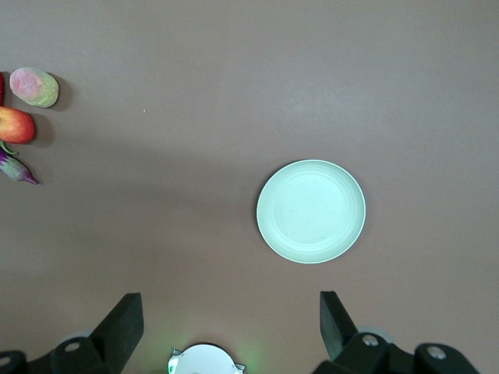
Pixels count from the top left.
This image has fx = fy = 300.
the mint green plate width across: 8.7 in
